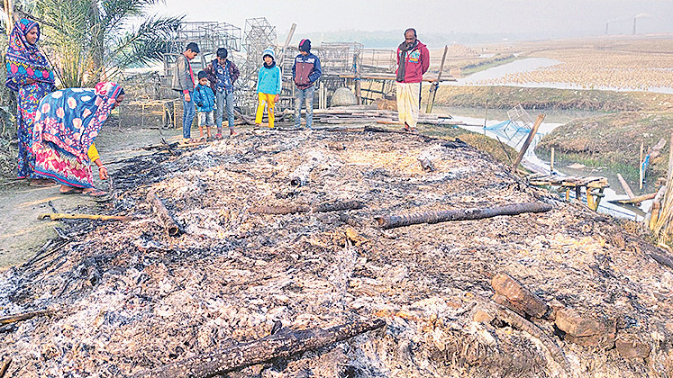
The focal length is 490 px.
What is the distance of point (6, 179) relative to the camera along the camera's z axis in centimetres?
689

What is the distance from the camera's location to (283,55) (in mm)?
16891

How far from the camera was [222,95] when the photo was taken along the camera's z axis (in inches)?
383

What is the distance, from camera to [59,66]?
10812 millimetres

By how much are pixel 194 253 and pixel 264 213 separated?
1.08 meters

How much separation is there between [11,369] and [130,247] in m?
1.67

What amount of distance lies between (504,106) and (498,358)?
26.5m

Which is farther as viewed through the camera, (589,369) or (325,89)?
(325,89)

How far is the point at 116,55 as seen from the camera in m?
12.9

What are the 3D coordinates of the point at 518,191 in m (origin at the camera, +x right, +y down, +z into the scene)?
(2.29, 0.03, 6.20)

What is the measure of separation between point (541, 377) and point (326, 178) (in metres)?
4.26

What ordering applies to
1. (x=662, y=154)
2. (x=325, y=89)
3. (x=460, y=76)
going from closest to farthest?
(x=662, y=154) → (x=325, y=89) → (x=460, y=76)

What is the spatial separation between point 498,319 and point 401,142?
6218 millimetres

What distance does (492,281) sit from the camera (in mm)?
3637

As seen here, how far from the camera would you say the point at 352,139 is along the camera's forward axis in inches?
371

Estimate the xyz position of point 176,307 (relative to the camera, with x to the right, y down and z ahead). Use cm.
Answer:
(-108, 80, 333)

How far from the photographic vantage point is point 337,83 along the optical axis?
63.7 ft

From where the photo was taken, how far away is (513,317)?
126 inches

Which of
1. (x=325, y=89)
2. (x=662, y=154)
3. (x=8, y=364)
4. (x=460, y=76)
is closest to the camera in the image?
(x=8, y=364)

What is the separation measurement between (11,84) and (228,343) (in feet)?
17.4

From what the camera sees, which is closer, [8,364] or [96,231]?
[8,364]

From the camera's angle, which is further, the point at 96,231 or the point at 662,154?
the point at 662,154

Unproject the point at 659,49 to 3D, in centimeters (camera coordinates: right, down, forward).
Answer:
(4283, -1848, 6550)
